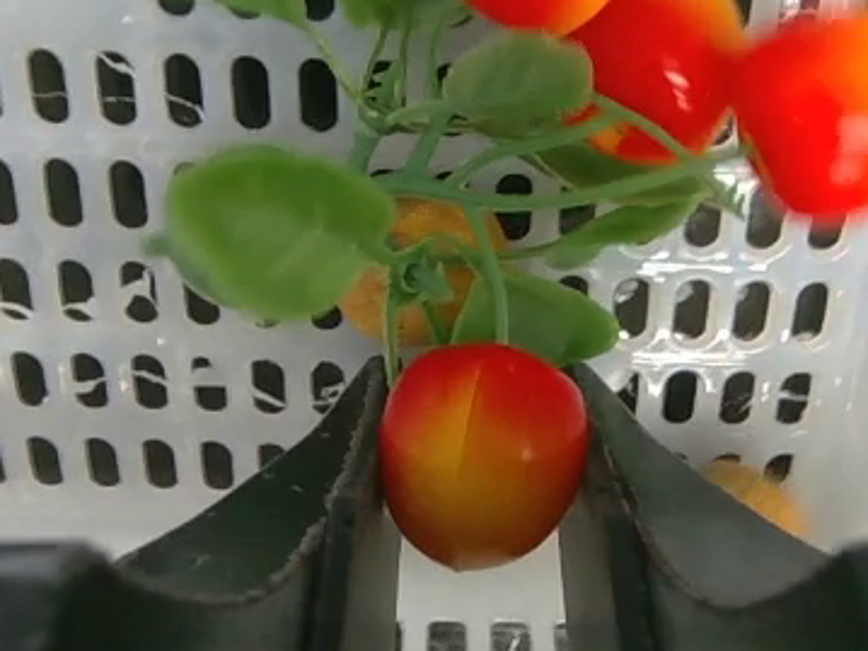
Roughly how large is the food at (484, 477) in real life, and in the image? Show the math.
True span: about 2.6 cm
Edges: (484, 344), (484, 567)
Span in pixels = 567 - 344 = 223 px
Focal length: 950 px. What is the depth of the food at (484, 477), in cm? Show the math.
Depth = focal length * true span / span in pixels = 950 * 2.6 / 223 = 11.1 cm
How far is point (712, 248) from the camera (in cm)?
14.9
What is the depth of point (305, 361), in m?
0.156
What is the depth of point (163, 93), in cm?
13.8
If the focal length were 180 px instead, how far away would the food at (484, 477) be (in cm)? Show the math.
Depth = focal length * true span / span in pixels = 180 * 2.6 / 223 = 2.1 cm
